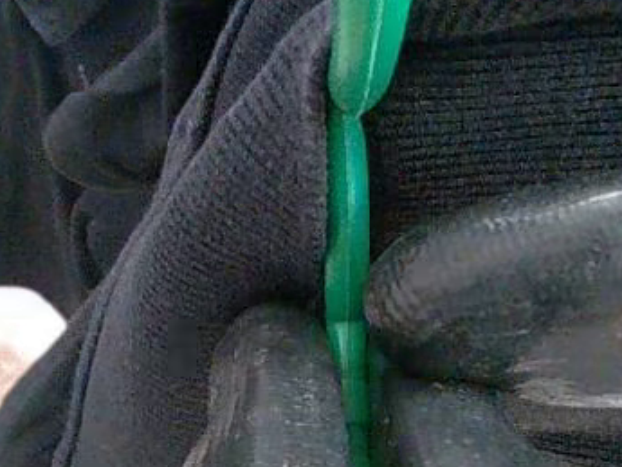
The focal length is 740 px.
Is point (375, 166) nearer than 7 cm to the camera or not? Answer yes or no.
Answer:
no
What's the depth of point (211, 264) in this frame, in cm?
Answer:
Point (211, 264) sits about 10.0 cm away.
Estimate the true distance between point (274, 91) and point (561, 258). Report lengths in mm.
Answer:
38 mm or so.
